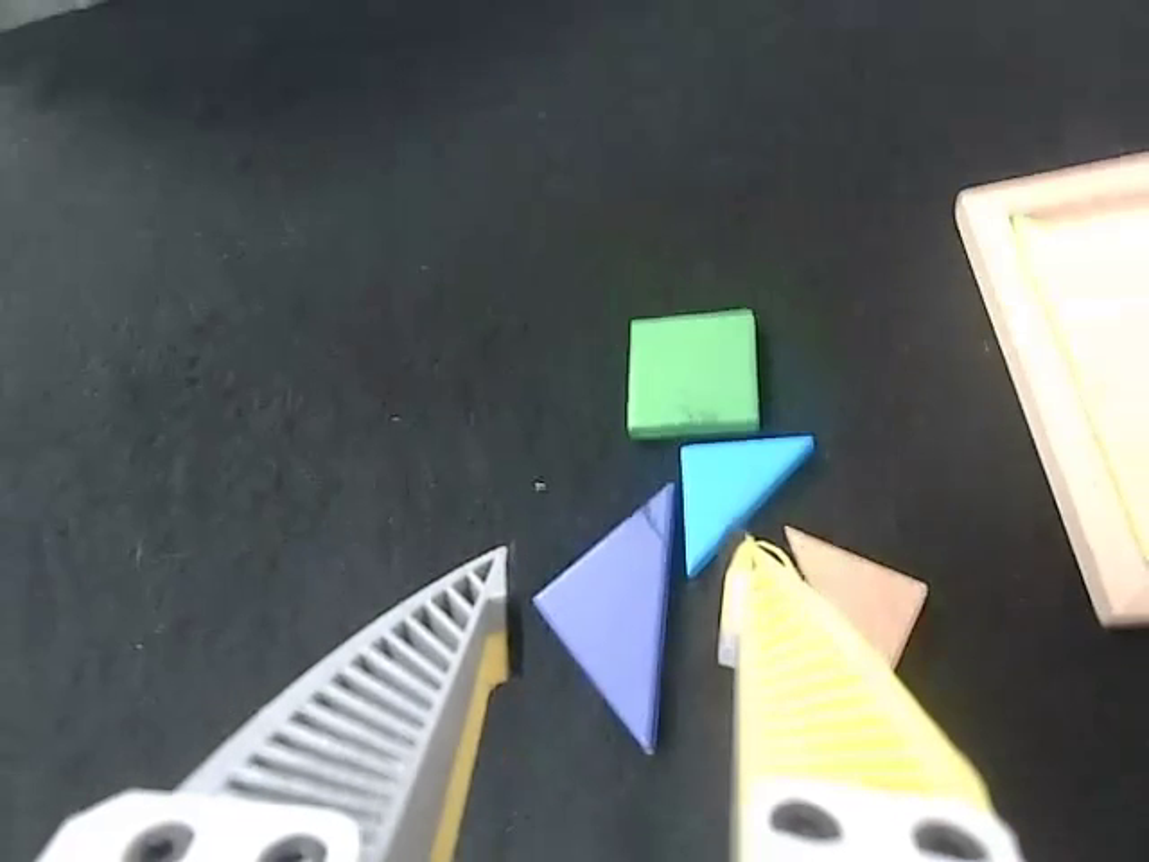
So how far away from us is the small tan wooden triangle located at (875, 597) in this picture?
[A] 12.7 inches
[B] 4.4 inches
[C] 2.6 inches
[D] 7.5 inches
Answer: [D] 7.5 inches
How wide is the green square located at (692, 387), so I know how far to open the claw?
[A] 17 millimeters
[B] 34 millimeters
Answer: [B] 34 millimeters
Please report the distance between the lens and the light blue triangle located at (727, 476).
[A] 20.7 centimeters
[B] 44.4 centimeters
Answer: [A] 20.7 centimeters
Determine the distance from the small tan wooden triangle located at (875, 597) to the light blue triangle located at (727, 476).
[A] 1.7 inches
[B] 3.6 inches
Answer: [A] 1.7 inches
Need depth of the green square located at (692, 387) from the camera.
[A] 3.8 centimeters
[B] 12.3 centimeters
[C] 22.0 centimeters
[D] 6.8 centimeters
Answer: [C] 22.0 centimeters
